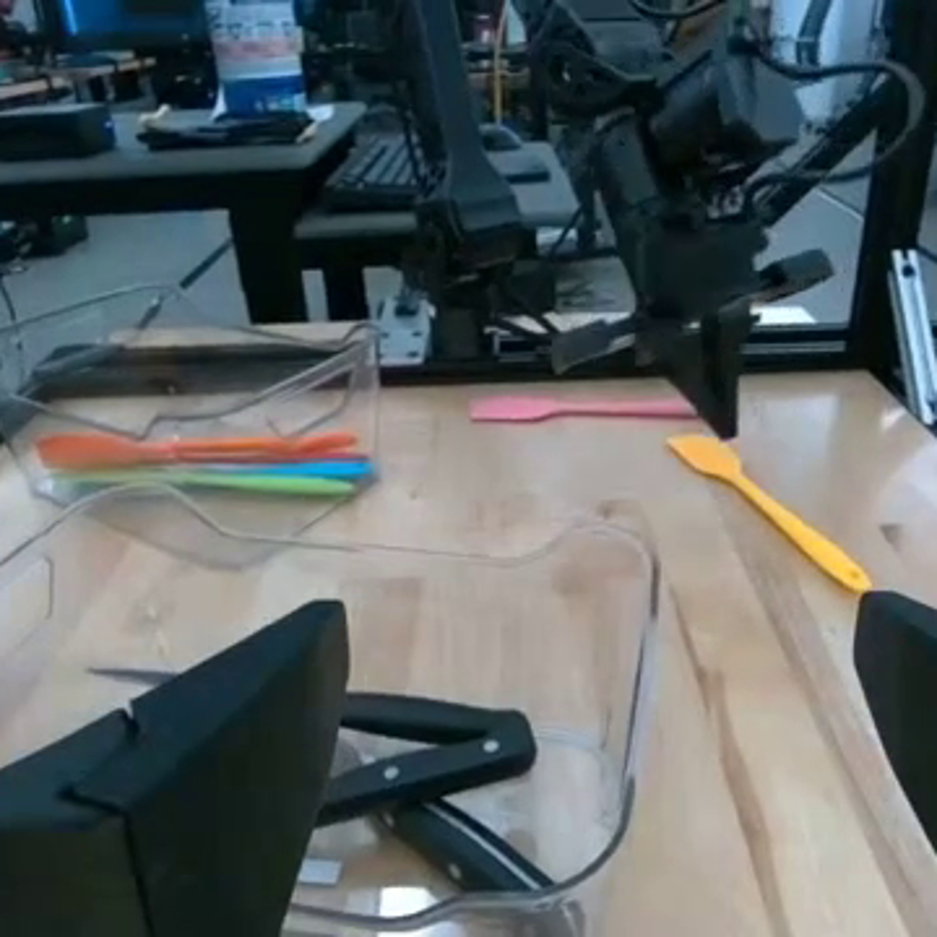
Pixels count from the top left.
gap fingertips the handle @ (818, 547) (cm): 41.1
